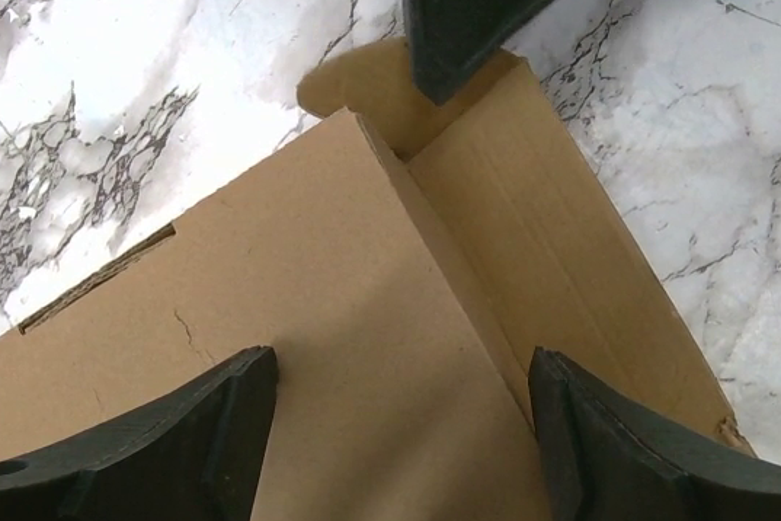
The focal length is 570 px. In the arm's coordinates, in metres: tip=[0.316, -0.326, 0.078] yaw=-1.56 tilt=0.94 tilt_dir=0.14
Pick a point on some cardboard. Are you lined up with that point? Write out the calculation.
Cardboard: pixel (402, 515)
Where the gripper would land if it went straight down: (402, 363)
Offset right in the image ≈ 0.000 m
Offset up in the image ≈ -0.039 m
Image right, in the arm's axes = (cos(yaw), sin(yaw)) = (cos(-1.56), sin(-1.56)) = (0.011, -1.000)
Image up, in the arm's axes = (-sin(yaw), cos(yaw)) = (1.000, 0.011)
Move = offset right × image right + offset up × image up = 0.000 × (0.011, -1.000) + (-0.039) × (1.000, 0.011) = (-0.039, 0.000) m
Goal = tip + move = (0.316, -0.326) + (-0.039, 0.000) = (0.277, -0.326) m
Length of the move = √((-0.039)² + 0.000²) = 0.039 m
Lined up (within 0.02 m)? 0.039 ≥ 0.02, so no
